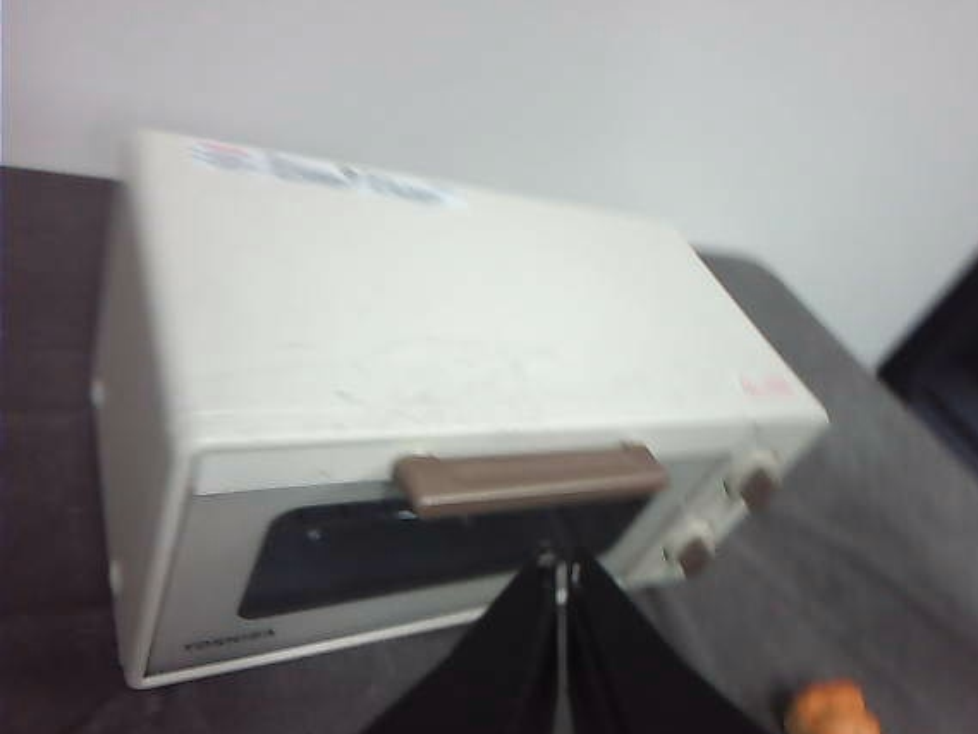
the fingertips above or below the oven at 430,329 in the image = Below.
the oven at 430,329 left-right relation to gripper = Left.
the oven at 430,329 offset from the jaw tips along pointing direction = 10in.
